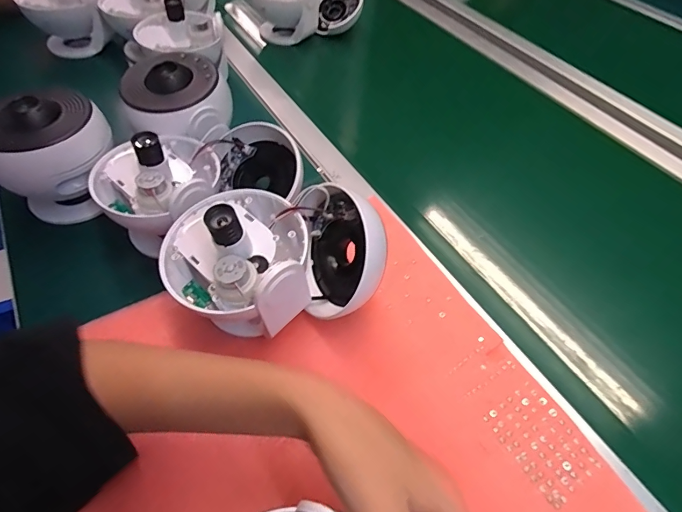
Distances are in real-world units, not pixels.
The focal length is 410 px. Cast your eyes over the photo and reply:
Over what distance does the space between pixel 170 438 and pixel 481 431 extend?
241 millimetres

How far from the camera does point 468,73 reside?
1.270m

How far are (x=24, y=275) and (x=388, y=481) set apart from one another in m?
0.445

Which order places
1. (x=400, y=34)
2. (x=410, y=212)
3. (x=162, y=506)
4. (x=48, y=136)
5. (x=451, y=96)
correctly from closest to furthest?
(x=162, y=506) < (x=48, y=136) < (x=400, y=34) < (x=451, y=96) < (x=410, y=212)

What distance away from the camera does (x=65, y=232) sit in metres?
0.449

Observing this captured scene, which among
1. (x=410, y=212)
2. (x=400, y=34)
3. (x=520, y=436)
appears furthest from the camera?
(x=410, y=212)

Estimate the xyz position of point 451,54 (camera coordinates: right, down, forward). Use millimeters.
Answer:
(330, -602, 1217)

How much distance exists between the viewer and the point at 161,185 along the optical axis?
35.8cm

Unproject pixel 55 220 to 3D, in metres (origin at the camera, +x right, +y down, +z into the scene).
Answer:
(-0.308, -0.038, 0.441)

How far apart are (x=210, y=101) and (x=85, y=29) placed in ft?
1.220

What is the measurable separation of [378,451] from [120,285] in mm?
421

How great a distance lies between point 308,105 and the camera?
1217 millimetres

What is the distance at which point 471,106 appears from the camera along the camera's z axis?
4.424 ft

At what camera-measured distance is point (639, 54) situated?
4.471 feet

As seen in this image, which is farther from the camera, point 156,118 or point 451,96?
point 451,96

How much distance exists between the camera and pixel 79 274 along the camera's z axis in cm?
47.2

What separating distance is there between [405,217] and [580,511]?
1.305m

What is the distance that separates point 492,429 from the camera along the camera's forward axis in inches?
13.10

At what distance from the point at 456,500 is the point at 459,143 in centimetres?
129.1

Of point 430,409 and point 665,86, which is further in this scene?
point 665,86

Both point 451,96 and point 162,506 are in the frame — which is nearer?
point 162,506

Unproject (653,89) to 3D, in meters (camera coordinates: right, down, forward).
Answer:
(1.051, -0.559, 1.372)

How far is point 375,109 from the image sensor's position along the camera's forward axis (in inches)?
51.08
